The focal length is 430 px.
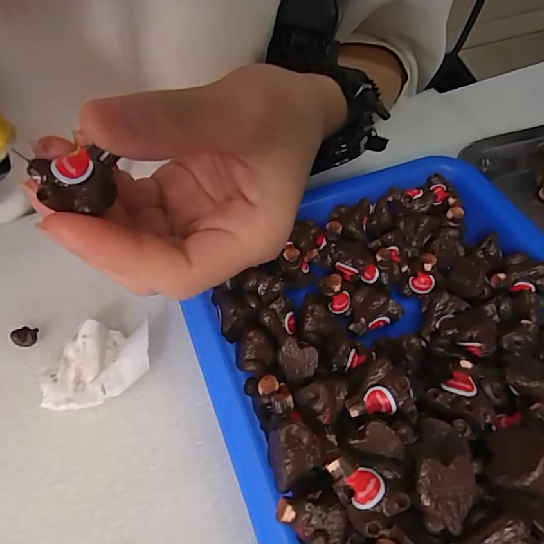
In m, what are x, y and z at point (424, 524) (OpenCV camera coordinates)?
(0.047, 0.078, 0.132)

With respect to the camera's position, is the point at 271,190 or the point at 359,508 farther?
the point at 271,190

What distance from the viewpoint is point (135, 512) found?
0.163 metres

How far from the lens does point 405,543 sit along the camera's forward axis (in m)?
0.127

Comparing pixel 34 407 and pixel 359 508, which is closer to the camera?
pixel 359 508

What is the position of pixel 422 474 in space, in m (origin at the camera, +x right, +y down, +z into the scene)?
(0.045, 0.061, 0.129)

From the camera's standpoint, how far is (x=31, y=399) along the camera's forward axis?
0.188 meters

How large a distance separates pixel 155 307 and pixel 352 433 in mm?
111

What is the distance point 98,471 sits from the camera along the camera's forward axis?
0.562 feet

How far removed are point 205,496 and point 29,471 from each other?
0.072 meters

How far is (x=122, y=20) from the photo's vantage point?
0.171m

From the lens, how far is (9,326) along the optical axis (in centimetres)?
20.8

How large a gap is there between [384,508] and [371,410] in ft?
0.110

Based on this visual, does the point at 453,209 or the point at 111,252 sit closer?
the point at 111,252

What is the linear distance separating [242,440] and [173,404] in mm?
46

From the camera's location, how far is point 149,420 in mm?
183

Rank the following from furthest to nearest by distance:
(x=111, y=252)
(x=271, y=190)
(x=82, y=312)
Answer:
(x=82, y=312) > (x=271, y=190) > (x=111, y=252)

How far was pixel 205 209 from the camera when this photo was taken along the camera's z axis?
0.165 meters

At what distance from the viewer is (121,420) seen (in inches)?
7.19

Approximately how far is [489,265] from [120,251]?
0.567 feet

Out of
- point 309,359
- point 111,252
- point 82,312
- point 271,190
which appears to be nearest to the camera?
point 111,252

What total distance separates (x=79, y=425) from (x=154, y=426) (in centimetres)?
3.2

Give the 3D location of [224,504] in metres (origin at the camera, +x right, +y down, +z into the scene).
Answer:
(-0.018, 0.089, 0.164)
